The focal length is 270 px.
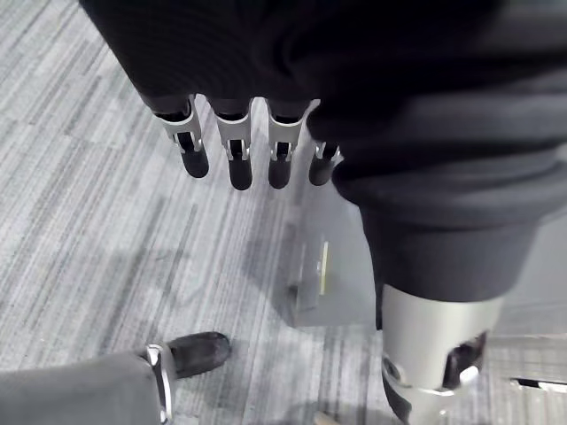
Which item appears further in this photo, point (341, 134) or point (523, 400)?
point (523, 400)

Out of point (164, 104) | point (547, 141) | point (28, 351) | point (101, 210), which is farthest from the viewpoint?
point (101, 210)

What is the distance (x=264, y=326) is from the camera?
21.49 inches

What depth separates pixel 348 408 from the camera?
1.730 feet

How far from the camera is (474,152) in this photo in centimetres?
5.5

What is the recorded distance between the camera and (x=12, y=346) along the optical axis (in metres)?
0.45

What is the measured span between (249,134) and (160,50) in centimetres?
8.9

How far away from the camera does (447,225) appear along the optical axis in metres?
0.06

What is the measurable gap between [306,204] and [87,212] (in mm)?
468

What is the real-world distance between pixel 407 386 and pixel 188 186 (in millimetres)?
598

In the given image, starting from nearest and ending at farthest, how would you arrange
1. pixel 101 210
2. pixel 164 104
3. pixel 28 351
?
pixel 164 104 → pixel 28 351 → pixel 101 210

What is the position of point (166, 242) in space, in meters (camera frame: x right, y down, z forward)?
(-0.258, 0.043, 0.559)

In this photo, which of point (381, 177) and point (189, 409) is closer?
point (381, 177)

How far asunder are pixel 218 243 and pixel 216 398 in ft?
0.96

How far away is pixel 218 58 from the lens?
0.07 metres

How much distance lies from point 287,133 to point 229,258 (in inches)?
18.66

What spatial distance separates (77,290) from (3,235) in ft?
0.58

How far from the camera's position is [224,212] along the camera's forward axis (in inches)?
23.98

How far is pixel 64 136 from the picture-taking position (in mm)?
586

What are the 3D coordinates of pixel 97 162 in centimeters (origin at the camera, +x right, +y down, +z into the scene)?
(-41.8, -12.9, 58.3)

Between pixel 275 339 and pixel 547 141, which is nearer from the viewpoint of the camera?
pixel 547 141

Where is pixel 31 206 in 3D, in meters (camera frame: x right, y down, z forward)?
(-0.509, -0.029, 0.526)

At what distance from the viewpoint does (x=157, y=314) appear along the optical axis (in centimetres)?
51.2
